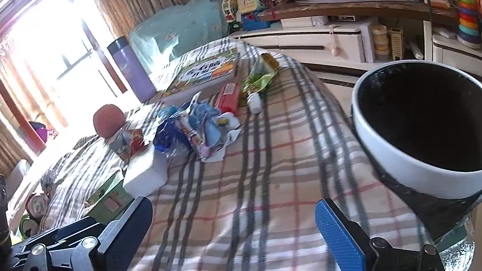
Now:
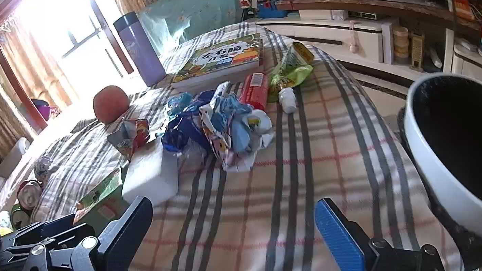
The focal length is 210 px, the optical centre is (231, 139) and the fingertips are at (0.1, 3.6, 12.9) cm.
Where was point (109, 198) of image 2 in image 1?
[113, 192]
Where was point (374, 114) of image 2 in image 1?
[325, 105]
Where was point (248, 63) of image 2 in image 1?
[224, 75]
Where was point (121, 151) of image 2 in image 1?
[121, 156]
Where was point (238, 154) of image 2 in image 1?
[213, 148]
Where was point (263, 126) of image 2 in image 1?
[232, 125]
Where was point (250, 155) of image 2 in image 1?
[222, 148]
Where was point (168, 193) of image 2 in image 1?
[159, 181]
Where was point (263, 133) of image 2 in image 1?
[231, 130]
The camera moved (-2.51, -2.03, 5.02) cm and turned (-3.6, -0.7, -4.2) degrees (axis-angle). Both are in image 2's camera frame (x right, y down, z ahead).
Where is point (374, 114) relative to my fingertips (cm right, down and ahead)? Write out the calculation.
Same point in image 1: (325, 105)
Lens distortion: too large to triangulate
Estimated depth ≈ 17.1 cm
Right of the camera ≈ 14.1 cm
Down from the camera ≈ -2.4 cm
Offset = (right, down, depth) − fingertips = (14.1, -2.4, 17.1) − (0.1, 3.6, 12.9) = (14.0, -6.0, 4.2) cm
Between the fingers? no
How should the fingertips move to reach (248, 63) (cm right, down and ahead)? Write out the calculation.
Same point in image 1: (224, 75)
Lens distortion: too large to triangulate
Estimated depth ≈ 32.1 cm
Right of the camera ≈ 2.7 cm
Down from the camera ≈ -12.3 cm
Offset = (right, down, depth) − fingertips = (2.7, -12.3, 32.1) − (0.1, 3.6, 12.9) = (2.6, -15.9, 19.2) cm
Between the fingers? no
